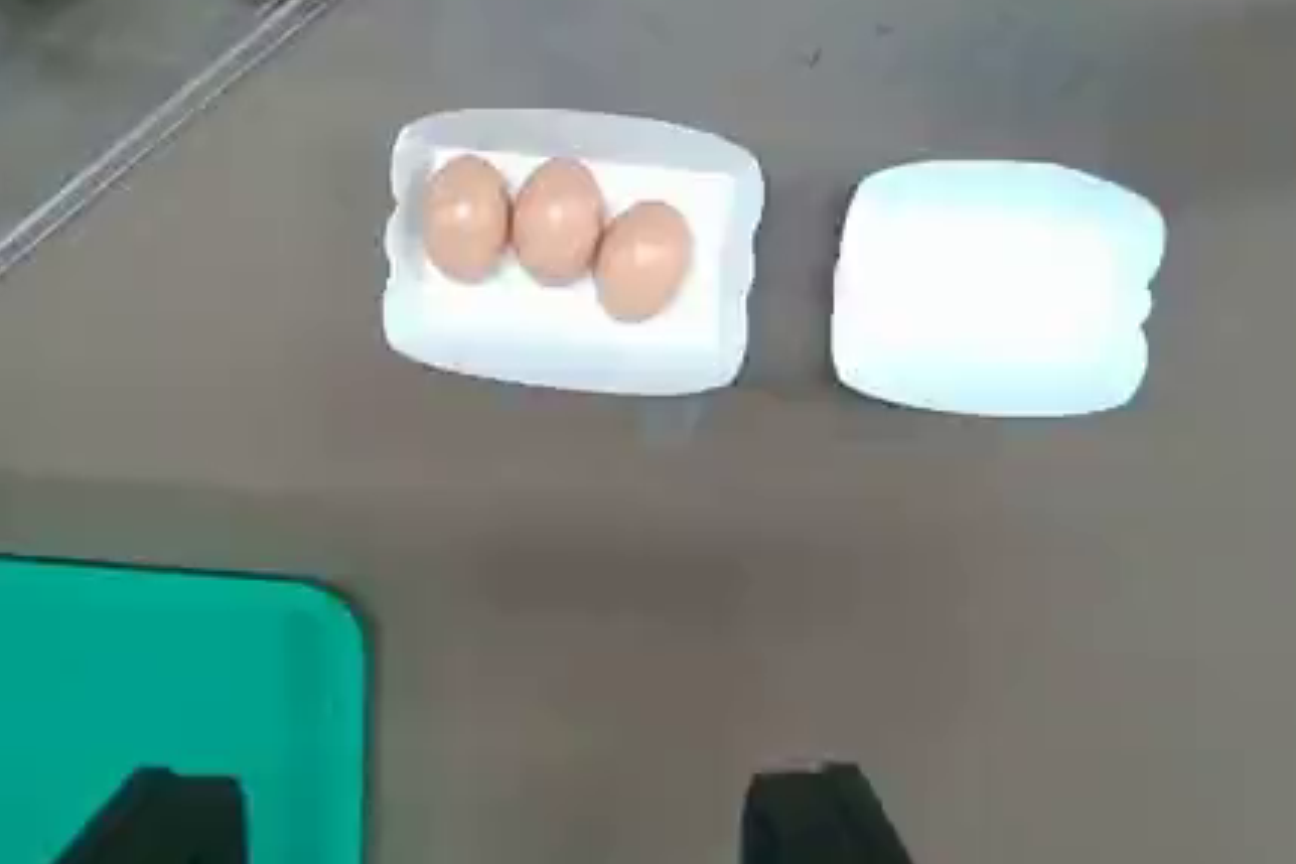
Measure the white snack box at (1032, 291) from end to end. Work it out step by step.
Actual size ≈ 14.4 cm
Edge pixels: (835, 276), (1148, 300)
Size in pixels = √((1148 - 835)² + (300 - 276)²) = 314 px
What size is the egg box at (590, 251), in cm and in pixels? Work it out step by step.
Actual size ≈ 17.2 cm
Edge pixels: (384, 230), (751, 269)
Size in pixels = √((751 - 384)² + (269 - 230)²) = 369 px
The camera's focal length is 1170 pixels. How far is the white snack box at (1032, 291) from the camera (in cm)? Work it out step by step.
Distance = focal length · actual size / size in pixels = 1170 · 14.4 / 314 = 53.7 cm
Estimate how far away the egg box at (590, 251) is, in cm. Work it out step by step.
Distance = focal length · actual size / size in pixels = 1170 · 17.2 / 369 = 54.5 cm
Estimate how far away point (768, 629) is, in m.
0.611
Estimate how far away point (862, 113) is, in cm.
55.3
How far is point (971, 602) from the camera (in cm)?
60.4
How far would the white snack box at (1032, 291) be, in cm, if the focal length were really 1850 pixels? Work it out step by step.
Distance = focal length · actual size / size in pixels = 1850 · 14.4 / 314 = 84.8 cm
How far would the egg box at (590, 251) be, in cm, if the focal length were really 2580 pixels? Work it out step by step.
Distance = focal length · actual size / size in pixels = 2580 · 17.2 / 369 = 120.3 cm
